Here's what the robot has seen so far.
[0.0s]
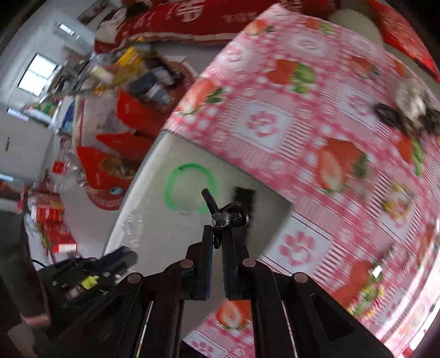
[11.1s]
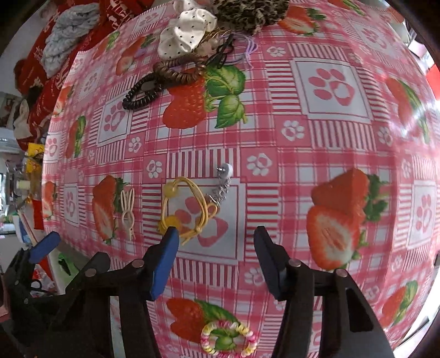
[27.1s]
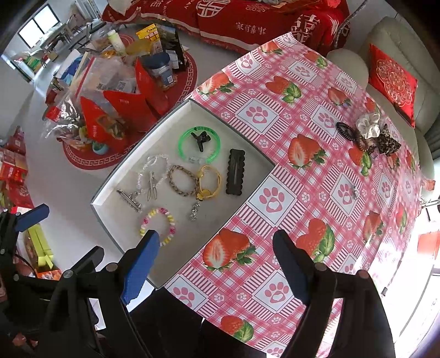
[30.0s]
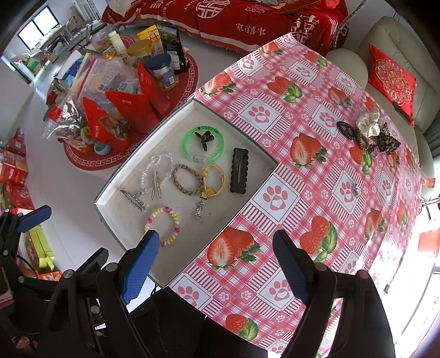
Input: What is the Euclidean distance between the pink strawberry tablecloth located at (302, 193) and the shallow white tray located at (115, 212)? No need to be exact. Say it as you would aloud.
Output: Thirty-seven centimetres.
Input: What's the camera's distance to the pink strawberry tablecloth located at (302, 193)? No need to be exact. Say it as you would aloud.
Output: Twenty-nine centimetres.
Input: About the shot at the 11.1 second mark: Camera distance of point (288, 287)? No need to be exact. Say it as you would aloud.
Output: Six centimetres.
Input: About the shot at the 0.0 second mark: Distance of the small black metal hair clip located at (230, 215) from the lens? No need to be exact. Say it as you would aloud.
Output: Eleven centimetres.
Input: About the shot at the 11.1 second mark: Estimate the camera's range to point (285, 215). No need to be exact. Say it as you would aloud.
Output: Twelve centimetres.
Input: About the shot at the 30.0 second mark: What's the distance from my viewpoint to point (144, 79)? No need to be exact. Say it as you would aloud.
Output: Forty-two centimetres.
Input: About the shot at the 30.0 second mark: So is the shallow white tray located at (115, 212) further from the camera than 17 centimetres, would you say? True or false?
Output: True.
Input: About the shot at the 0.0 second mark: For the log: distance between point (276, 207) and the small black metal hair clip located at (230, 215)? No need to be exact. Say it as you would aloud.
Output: Ten centimetres.
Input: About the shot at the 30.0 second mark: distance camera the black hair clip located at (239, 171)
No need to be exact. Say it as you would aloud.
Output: Twenty-nine centimetres.
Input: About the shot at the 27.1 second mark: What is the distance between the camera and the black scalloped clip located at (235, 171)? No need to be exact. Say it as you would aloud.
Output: Twenty-nine centimetres.
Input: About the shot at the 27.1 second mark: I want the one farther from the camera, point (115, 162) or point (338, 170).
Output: Point (115, 162).
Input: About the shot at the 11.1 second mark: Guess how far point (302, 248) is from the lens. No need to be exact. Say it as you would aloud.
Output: Twelve centimetres.
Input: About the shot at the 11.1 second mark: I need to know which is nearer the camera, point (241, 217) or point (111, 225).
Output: Point (241, 217).
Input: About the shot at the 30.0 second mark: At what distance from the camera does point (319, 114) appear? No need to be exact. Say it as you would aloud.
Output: Thirty-two centimetres.
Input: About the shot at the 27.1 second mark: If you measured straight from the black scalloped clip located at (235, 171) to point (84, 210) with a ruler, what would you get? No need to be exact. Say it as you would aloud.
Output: One hundred ten centimetres.
